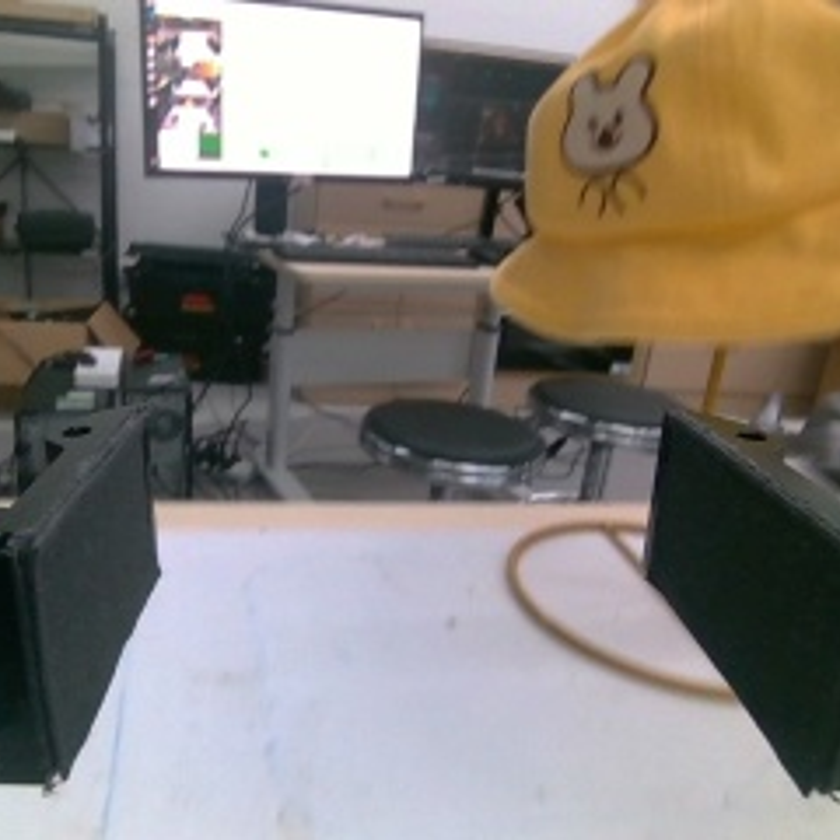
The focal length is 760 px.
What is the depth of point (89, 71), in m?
2.801
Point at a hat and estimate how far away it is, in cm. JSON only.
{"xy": [768, 201], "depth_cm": 25.0}
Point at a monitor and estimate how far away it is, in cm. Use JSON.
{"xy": [281, 78], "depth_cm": 159.7}
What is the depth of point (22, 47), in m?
2.747
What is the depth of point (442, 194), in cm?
253.3
